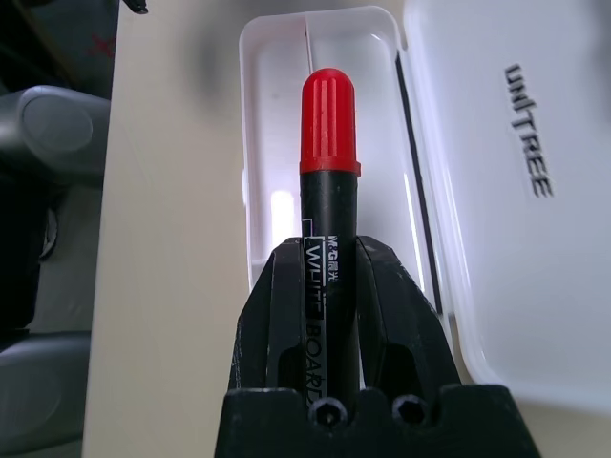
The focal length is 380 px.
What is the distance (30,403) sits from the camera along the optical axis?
11.60 inches

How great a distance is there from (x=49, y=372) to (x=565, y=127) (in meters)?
0.38

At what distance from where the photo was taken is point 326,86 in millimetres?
118

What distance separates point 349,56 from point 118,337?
0.624ft

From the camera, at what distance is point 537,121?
134 millimetres

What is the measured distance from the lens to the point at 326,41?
212 mm

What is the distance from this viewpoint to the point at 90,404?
0.17 m

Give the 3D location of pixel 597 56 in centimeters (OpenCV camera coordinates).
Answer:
(9.2, -5.4, 11.5)

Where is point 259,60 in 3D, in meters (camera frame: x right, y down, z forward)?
(-0.023, -0.096, 0.212)

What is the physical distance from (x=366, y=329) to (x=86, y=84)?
1295 mm

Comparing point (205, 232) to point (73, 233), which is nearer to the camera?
point (205, 232)

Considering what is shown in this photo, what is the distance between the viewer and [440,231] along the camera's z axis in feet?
0.56

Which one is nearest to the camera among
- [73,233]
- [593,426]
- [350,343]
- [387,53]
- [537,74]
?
[350,343]

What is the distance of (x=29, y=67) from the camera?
2.864 ft

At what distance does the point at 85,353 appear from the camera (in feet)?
1.09

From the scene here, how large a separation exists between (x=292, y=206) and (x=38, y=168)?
0.29m

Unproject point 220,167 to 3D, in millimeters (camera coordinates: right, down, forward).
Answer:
(-42, -33, 199)

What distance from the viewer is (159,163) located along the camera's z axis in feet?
0.66

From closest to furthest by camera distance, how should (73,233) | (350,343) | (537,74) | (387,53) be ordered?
(350,343), (537,74), (387,53), (73,233)

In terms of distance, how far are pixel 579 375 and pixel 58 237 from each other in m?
1.20

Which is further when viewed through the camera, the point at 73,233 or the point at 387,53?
the point at 73,233
